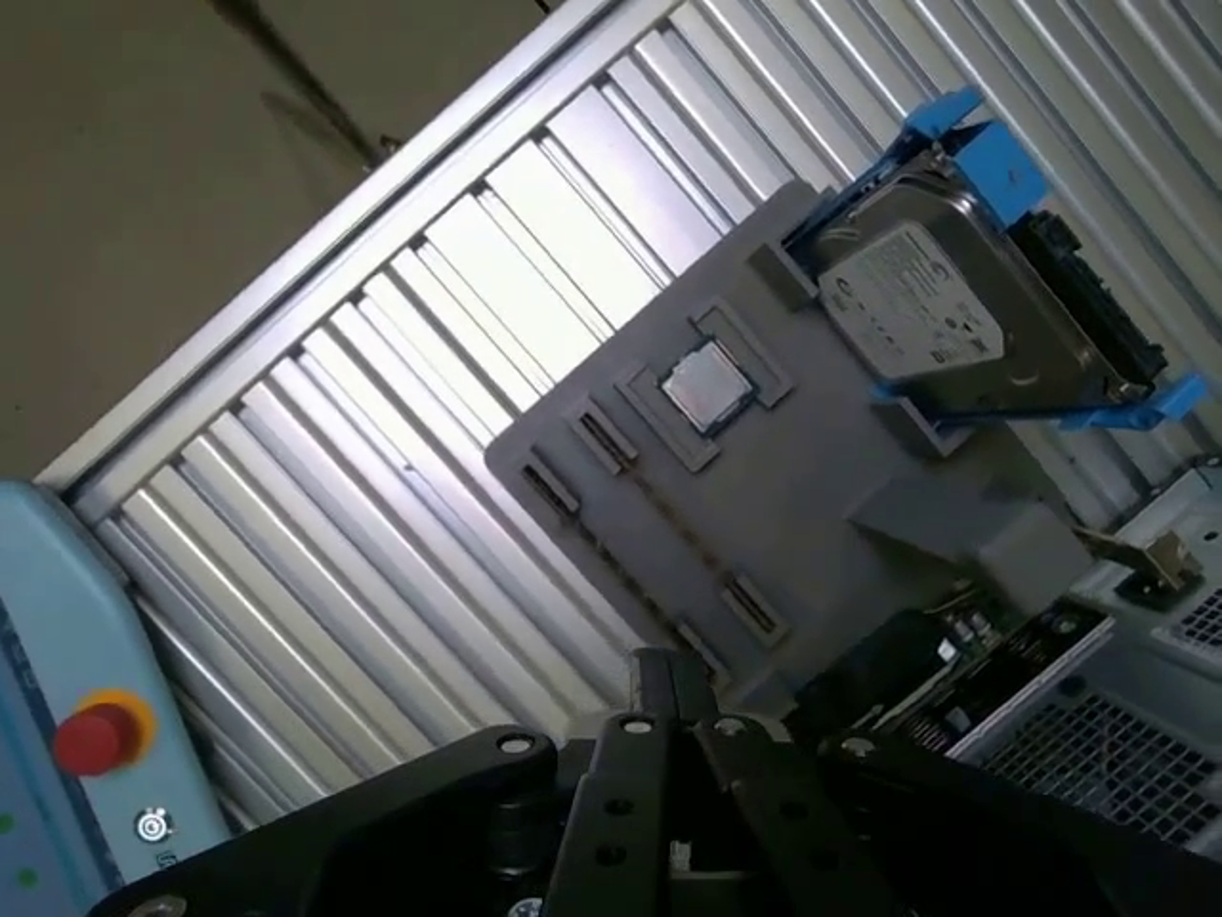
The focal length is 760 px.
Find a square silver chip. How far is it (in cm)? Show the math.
Pixel: (707, 383)
Opposite edges: (682, 359), (733, 414)
Size in pixels = sqrt((733 - 682)^2 + (414 - 359)^2) = 75 px
Physical size: about 3.5 cm
Depth = focal length * physical size / size in pixels = 760 * 3.5 / 75 = 35.5 cm
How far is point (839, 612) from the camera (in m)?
0.375
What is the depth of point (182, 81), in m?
1.081
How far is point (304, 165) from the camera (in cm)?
109.2
